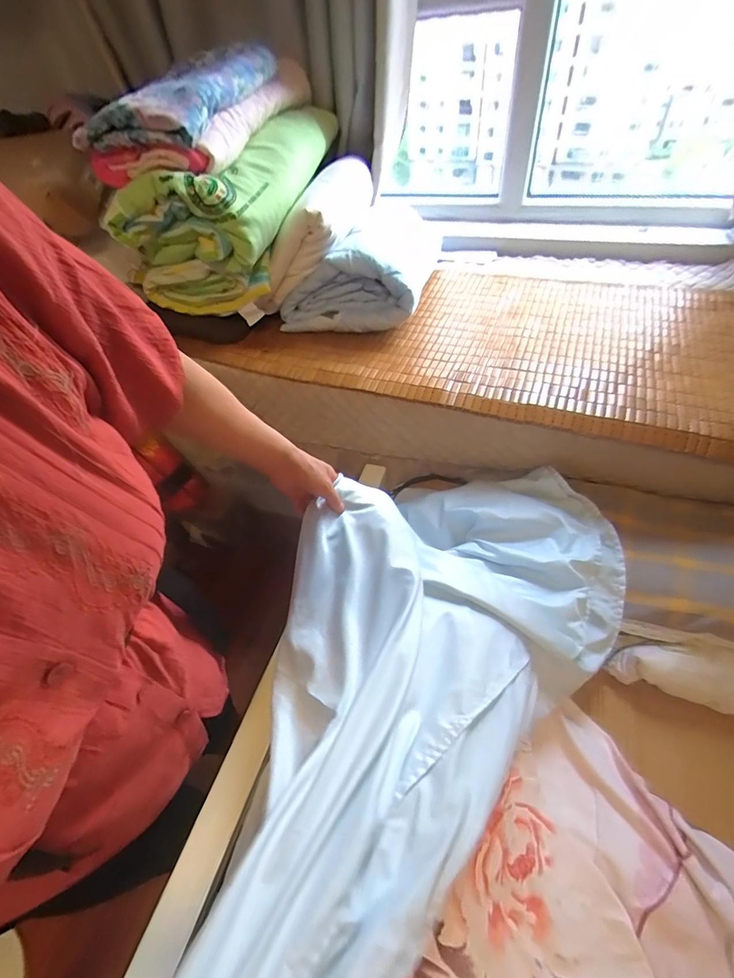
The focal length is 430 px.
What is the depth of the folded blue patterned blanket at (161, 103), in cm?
83.8
